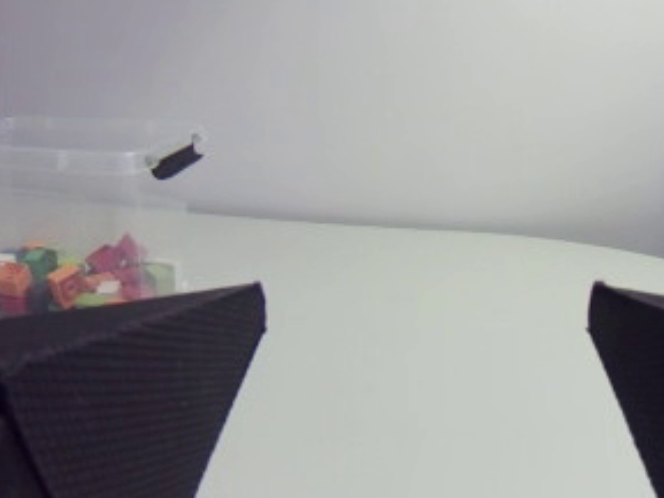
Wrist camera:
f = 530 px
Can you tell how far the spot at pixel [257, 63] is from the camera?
76.0 cm.
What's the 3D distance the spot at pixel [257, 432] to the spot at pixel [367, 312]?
21.1 cm.
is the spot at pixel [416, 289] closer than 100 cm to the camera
Yes.
